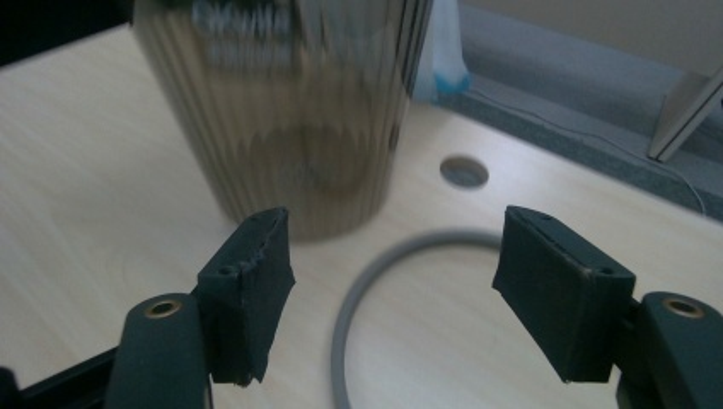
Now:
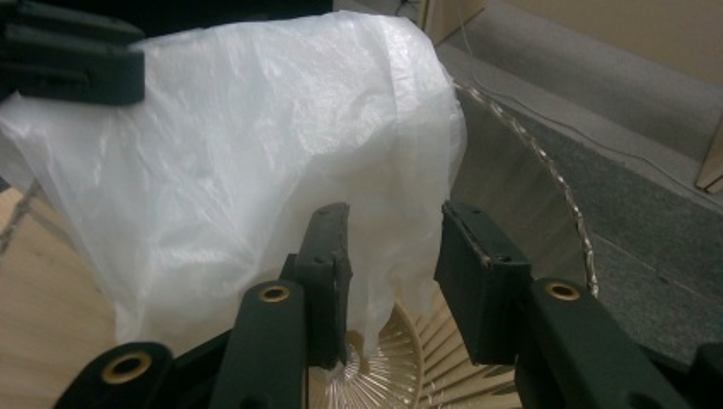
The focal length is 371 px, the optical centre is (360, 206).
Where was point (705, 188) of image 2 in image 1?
[656, 157]
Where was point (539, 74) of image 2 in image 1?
[499, 72]
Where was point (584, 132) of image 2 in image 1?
[543, 116]
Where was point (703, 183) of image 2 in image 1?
[653, 153]
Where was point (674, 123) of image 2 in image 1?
[623, 108]
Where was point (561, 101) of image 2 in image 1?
[521, 93]
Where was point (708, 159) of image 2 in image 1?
[655, 134]
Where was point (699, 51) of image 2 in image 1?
[631, 29]
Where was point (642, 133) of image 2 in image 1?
[595, 116]
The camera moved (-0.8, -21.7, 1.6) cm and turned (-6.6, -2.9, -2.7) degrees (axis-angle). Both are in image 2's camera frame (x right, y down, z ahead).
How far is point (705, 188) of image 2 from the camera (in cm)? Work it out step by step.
In image 1: (656, 157)
Lens distortion: small
With the camera's turn undone = (656, 157) rotated by (6.6, 2.9, 2.7) degrees = (698, 125)
Parallax in y = 125 - 188 = -63 px
Pixels from centre = 125 - 206 = -81 px
Depth = (focal length * move down - pixels from centre * move ahead) / parallax = (371 * (-21.7) - (-81) * 1.6) / (-63) = (-8050.7 - (-129.6)) / (-63) = -7921.1 / (-63) = 125.7 cm
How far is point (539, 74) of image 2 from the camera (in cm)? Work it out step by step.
In image 1: (499, 72)
Lens distortion: small
With the camera's turn undone = (499, 72) rotated by (6.6, 2.9, 2.7) degrees = (536, 26)
Parallax in y = 26 - 74 = -48 px
Pixels from centre = 26 - 206 = -180 px
Depth = (focal length * move down - pixels from centre * move ahead) / parallax = (371 * (-21.7) - (-180) * 1.6) / (-48) = (-8050.7 - (-288)) / (-48) = -7762.7 / (-48) = 161.7 cm
